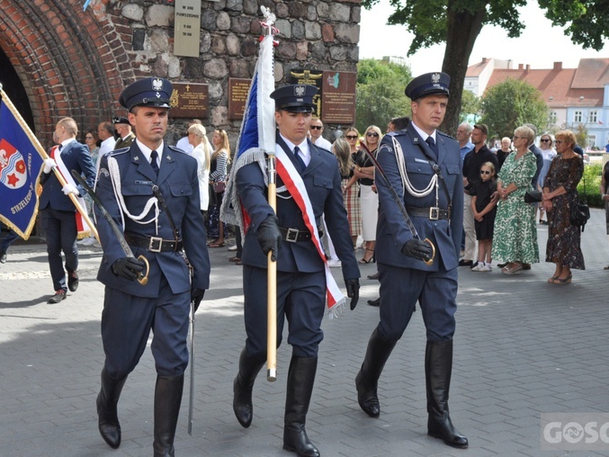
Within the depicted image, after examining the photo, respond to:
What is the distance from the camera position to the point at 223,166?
521 inches

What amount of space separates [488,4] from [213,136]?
11.5 meters

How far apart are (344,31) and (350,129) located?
271 cm

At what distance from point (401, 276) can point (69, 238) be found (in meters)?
4.80

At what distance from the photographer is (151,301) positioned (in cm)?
465

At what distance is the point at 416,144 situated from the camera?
545 centimetres

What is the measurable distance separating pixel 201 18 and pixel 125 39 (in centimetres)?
121

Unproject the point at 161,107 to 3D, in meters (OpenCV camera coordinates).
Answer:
(-0.72, -0.61, 4.75)

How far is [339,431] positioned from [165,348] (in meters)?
1.27

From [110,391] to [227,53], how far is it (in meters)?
9.72

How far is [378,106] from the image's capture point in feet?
252

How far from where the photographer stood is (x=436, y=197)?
5.42 metres

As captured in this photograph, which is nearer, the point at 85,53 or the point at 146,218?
the point at 146,218

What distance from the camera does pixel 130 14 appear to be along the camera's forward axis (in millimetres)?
13062

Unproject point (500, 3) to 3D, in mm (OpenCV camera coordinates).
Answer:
(4612, -5300, 21947)

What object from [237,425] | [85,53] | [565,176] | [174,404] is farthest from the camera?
[85,53]

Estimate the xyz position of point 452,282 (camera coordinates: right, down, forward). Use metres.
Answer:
(0.84, 0.31, 5.31)

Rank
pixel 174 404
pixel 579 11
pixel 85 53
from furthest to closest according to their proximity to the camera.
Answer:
pixel 579 11
pixel 85 53
pixel 174 404

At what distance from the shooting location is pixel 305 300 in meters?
5.04

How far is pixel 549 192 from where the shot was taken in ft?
35.8

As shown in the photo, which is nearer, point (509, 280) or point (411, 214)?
point (411, 214)

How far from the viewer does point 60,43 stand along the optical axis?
12.8 m

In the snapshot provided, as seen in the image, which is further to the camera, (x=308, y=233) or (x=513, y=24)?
(x=513, y=24)
